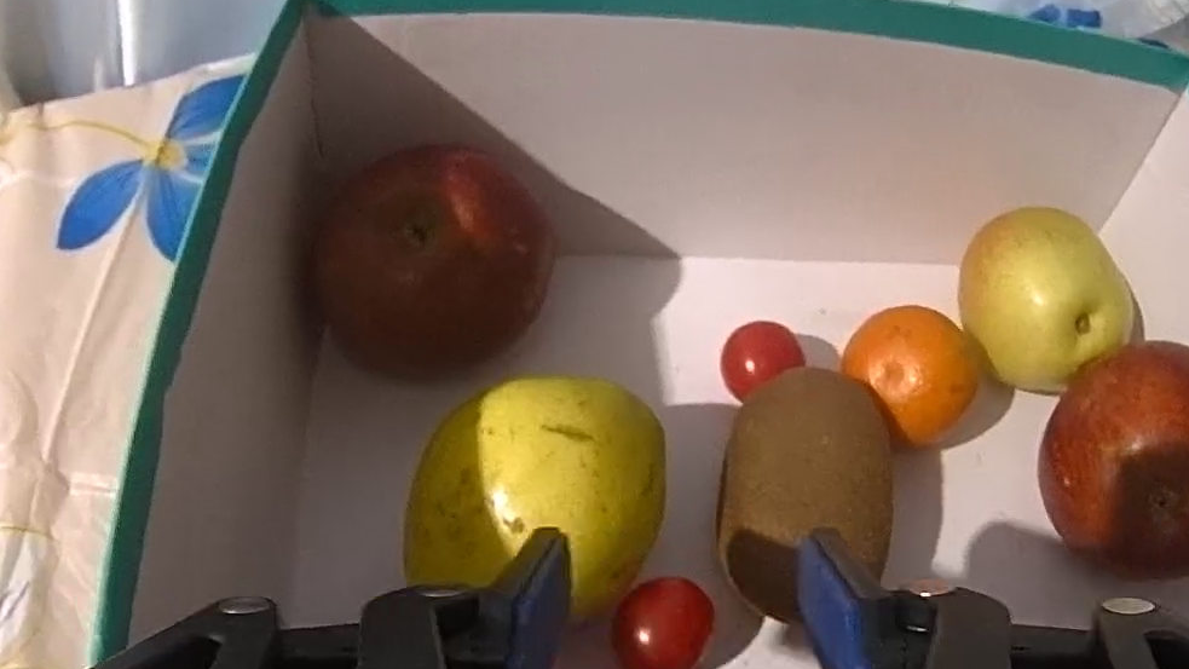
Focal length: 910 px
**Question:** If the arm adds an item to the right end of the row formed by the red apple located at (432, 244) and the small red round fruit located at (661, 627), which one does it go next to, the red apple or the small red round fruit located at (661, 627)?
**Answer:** the small red round fruit

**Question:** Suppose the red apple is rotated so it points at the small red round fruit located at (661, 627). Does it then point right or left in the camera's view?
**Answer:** right

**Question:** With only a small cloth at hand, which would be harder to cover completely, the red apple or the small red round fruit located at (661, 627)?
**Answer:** the red apple

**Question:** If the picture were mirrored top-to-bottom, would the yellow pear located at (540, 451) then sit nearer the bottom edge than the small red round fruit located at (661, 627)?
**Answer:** yes

